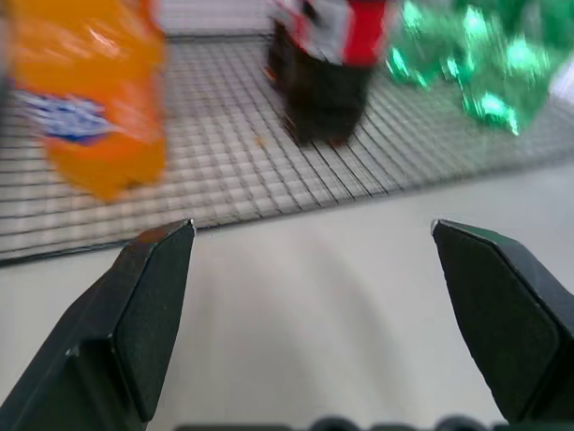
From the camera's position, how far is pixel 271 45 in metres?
0.299

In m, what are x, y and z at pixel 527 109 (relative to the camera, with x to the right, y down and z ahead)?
(0.198, -0.088, 0.300)

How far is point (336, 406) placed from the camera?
14.8cm

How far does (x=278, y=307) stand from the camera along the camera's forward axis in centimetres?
17.8

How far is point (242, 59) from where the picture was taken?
13.94 inches

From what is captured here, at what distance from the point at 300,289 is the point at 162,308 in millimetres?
117

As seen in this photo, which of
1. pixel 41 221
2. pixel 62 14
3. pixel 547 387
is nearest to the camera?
pixel 547 387

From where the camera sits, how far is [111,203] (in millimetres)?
209

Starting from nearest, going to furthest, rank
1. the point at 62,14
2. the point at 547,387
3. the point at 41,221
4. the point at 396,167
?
1. the point at 547,387
2. the point at 62,14
3. the point at 41,221
4. the point at 396,167

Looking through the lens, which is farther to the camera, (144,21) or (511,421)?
(144,21)

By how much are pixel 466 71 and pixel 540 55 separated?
58 mm

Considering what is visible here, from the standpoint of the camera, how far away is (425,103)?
34.3 centimetres

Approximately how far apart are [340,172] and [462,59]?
6.69 inches

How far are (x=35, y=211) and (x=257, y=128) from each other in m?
0.155

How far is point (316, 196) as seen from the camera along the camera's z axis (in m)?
0.239

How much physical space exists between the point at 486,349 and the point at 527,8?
0.957 feet

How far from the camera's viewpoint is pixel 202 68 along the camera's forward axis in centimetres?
33.8

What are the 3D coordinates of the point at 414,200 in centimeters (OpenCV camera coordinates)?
(8.6, -1.0, 25.0)

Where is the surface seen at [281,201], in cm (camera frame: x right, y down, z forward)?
(-0.4, -0.8, 23.0)

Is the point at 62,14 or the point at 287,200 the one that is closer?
the point at 62,14

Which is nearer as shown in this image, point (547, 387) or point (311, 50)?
point (547, 387)

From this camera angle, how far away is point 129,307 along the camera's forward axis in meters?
0.063

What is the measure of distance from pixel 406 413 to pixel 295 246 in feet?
0.317
